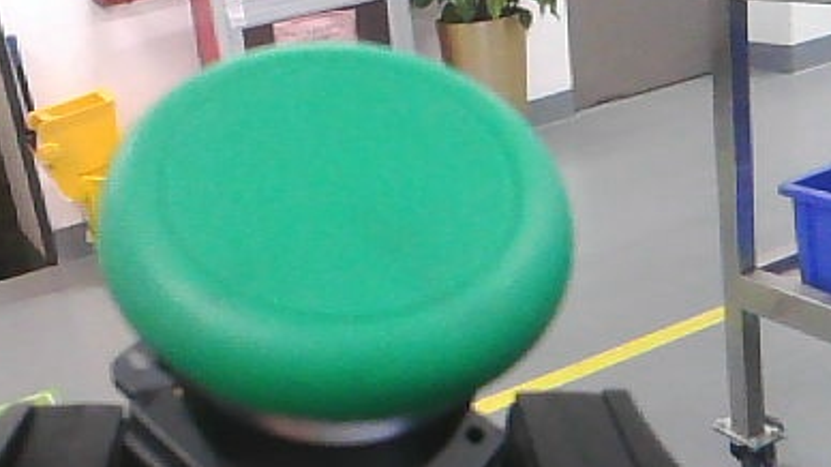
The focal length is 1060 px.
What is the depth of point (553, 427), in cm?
10.4
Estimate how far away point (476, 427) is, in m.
0.117
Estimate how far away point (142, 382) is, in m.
0.116
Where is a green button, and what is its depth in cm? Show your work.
Pixel: (335, 226)
Edges: (103, 232), (570, 232)
Apparent size = 570 - 103 = 467 px
Real size ≈ 4.2 cm
Distance from the camera = focal length × real size / apparent size = 1060 × 4.2 / 467 = 9.5 cm
